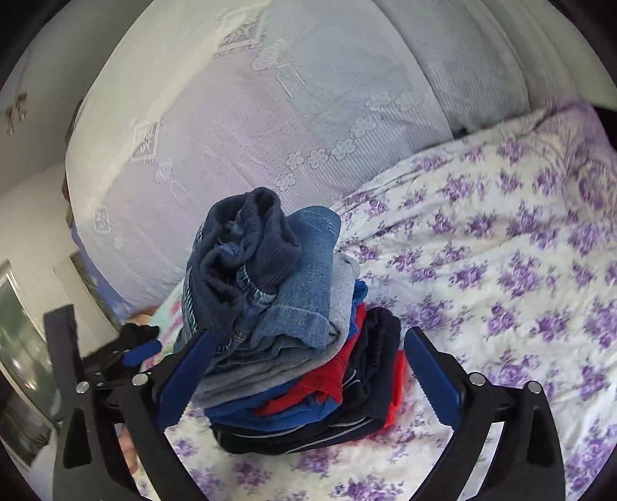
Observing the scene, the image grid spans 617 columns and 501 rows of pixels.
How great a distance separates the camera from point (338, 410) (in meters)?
0.193

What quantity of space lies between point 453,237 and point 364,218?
18.0cm

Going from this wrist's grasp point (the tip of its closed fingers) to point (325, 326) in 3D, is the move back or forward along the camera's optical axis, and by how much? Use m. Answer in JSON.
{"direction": "forward", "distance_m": 0.031}

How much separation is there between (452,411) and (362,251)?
41.0 cm

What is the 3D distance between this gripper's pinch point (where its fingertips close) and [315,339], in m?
0.030

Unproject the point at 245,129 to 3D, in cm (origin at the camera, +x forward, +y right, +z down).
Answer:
(49.1, -15.4, -31.9)

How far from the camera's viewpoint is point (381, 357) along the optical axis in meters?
0.237

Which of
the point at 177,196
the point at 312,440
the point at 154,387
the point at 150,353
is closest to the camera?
the point at 154,387

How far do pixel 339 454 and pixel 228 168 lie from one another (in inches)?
24.91

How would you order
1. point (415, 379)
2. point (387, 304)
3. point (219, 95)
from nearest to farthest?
point (415, 379), point (387, 304), point (219, 95)

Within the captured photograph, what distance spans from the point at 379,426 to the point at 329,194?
46.1 cm

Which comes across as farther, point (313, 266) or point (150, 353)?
point (150, 353)

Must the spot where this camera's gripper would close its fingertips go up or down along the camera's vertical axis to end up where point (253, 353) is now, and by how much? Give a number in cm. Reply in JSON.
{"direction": "down", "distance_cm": 3.5}

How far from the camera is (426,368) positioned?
0.289 feet

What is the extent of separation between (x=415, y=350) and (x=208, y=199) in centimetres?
65.8

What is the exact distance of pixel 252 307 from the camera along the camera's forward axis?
165 mm

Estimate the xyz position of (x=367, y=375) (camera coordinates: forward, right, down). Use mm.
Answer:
(214, 57, 112)

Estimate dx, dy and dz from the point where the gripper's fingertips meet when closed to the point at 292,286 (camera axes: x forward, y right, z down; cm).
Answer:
(4.0, -1.4, -2.0)

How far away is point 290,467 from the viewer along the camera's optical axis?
213 mm

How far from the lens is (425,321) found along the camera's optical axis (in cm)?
30.5

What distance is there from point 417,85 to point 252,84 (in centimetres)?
36.0

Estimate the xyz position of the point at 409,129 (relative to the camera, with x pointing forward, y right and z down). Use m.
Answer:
(0.383, 0.194, -0.260)

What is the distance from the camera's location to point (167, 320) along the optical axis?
1.862ft

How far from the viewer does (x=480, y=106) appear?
30.6 centimetres

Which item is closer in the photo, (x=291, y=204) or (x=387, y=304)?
(x=387, y=304)

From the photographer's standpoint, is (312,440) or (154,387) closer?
(154,387)

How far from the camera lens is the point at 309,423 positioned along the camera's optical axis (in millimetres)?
199
